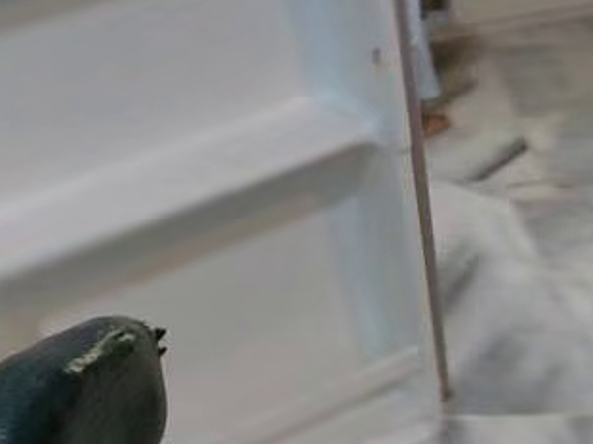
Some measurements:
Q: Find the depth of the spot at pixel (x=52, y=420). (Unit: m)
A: Roughly 0.070 metres.
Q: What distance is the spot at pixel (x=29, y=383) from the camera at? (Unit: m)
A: Roughly 0.074 metres.
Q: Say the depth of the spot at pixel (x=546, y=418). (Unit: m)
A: Roughly 1.067 metres.
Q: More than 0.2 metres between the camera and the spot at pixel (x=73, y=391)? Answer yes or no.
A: No.
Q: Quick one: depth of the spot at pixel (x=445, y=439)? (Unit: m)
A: Roughly 1.072 metres.
